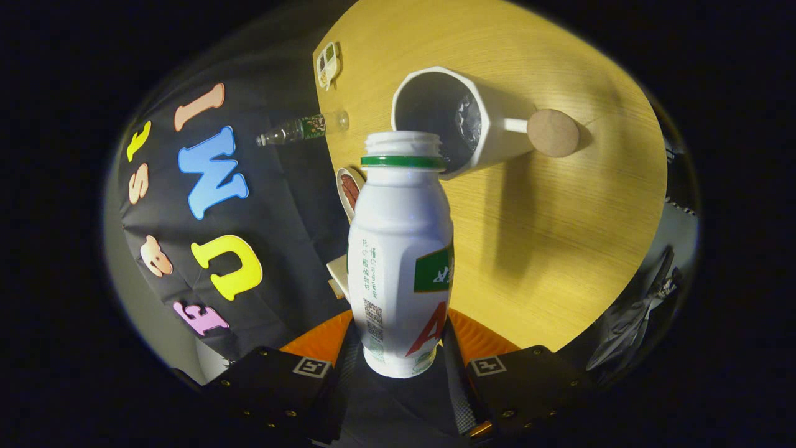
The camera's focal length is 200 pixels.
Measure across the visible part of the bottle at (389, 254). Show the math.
True size ≈ 5.0 cm
Edges: (347, 255), (452, 253)
Apparent size = √((452 - 347)² + (255 - 253)²) = 105 px
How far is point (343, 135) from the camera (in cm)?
46.8
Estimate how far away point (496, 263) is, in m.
0.281
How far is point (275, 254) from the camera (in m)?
0.690
